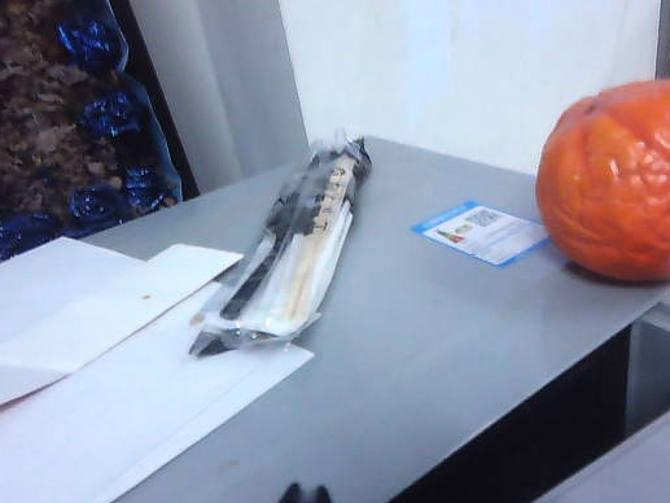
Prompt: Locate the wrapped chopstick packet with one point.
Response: (x=288, y=250)

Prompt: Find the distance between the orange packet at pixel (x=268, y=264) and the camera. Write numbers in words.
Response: not in this picture

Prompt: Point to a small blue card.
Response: (x=480, y=232)

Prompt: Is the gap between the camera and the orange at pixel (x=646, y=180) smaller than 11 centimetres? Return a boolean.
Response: false

